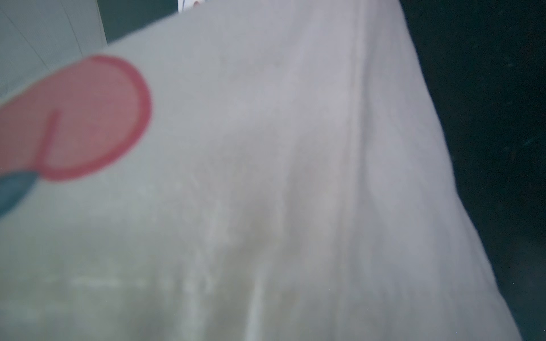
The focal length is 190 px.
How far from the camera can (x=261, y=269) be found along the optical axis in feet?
0.30

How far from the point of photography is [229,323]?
8.9 centimetres

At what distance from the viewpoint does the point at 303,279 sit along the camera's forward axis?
3.17 inches

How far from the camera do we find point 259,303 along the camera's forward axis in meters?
0.08

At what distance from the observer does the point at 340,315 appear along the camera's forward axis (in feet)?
0.27

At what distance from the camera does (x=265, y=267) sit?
91mm

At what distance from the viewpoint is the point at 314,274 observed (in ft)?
0.29

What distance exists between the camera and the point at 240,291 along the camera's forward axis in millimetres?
91

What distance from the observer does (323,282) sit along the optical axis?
0.286ft
